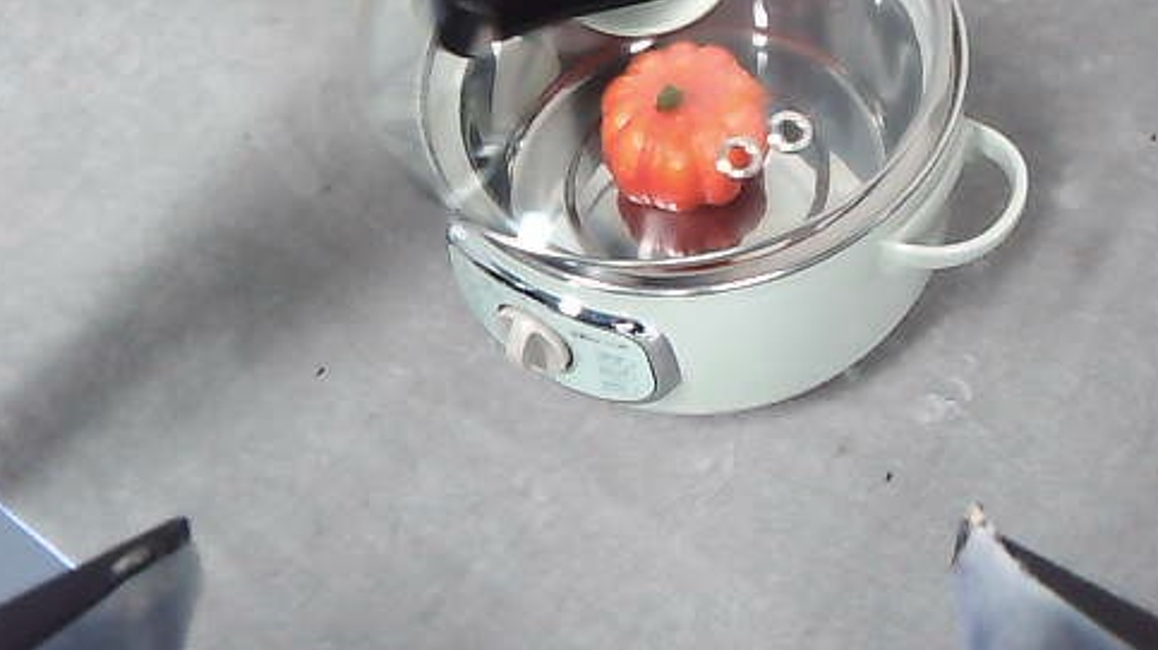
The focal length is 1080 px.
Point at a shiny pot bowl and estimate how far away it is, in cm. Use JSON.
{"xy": [713, 308], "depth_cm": 42.2}
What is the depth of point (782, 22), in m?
0.53
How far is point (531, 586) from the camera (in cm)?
50.9
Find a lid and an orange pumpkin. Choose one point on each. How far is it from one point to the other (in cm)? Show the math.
Lid: pixel (804, 65), depth ≈ 54.6 cm
Orange pumpkin: pixel (686, 97), depth ≈ 47.8 cm
Gap across the image ≈ 7.3 cm
Depth gap = 54.6 - 47.8 = 6.8 cm
Total distance = √(gap across the image² + depth gap²) = √(7.3² + 6.8²) = 10.0 cm
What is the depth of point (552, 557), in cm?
51.4
